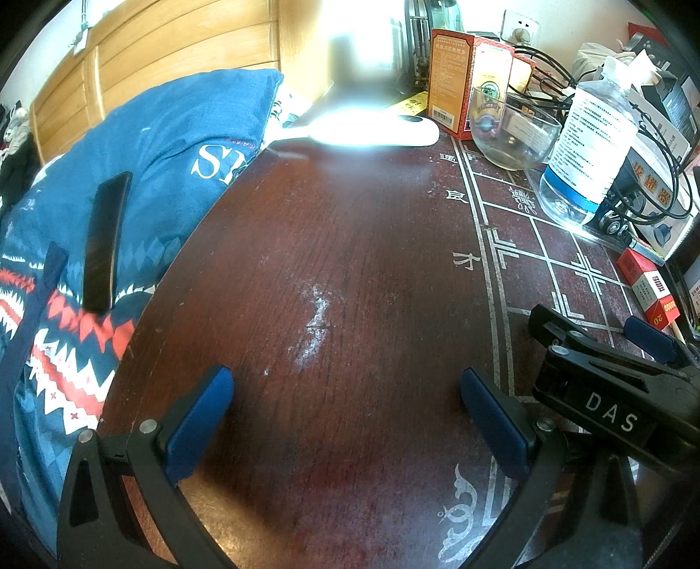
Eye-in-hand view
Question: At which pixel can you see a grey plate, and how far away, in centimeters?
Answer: not in the image

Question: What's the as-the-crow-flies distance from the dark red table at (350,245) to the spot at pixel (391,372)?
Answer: 9.0 cm

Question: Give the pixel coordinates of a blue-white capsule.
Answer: not in the image

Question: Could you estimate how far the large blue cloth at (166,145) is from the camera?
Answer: 20.3 cm

